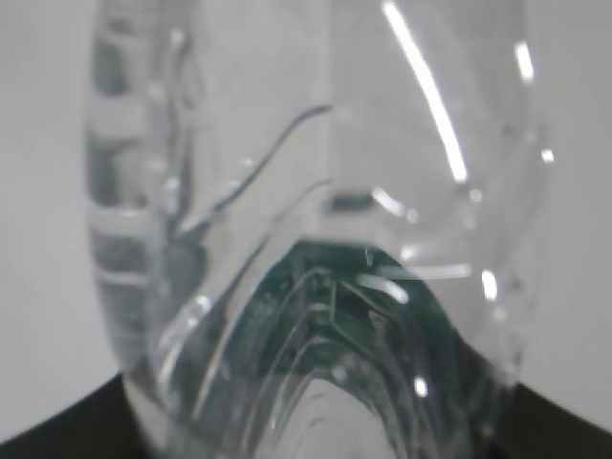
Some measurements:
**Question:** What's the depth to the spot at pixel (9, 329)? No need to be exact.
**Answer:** 0.36m

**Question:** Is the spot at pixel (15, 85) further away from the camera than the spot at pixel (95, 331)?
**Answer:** no

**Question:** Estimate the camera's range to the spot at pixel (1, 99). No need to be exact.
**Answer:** 0.32m

